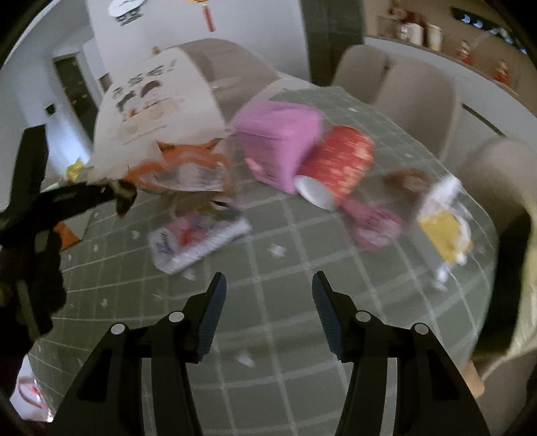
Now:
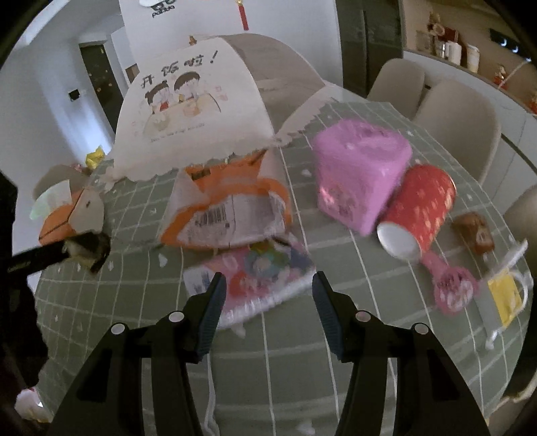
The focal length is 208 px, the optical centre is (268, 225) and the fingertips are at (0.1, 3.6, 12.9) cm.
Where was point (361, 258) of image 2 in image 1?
[290, 211]
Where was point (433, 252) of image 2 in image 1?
[356, 199]
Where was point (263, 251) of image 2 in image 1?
[205, 211]
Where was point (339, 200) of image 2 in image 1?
[263, 166]
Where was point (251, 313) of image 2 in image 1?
[195, 257]
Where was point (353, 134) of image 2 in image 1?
[265, 111]
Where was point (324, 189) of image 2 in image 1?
[251, 160]
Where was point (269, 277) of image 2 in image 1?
[208, 229]
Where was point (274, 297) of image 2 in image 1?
[212, 243]
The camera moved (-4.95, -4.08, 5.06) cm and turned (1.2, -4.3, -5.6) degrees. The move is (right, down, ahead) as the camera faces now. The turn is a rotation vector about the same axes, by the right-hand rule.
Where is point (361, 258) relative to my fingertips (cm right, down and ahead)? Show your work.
Same point in image 1: (290, 211)
Lens distortion: too large to triangulate
Depth ≈ 18.8 cm
Right of the camera ≈ 9.1 cm
Down from the camera ≈ 3.2 cm
Offset = (right, down, depth) - fingertips = (9.1, 3.2, 18.8) - (0.1, 3.6, 12.9) = (9.0, -0.4, 5.9) cm
Between the fingers? no
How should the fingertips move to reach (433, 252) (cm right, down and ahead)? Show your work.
Same point in image 1: (356, 199)
Lens distortion: too large to triangulate
Depth ≈ 15.7 cm
Right of the camera ≈ 16.3 cm
Down from the camera ≈ 2.7 cm
Offset = (right, down, depth) - fingertips = (16.3, 2.7, 15.7) - (0.1, 3.6, 12.9) = (16.2, -0.9, 2.8) cm
Between the fingers? no
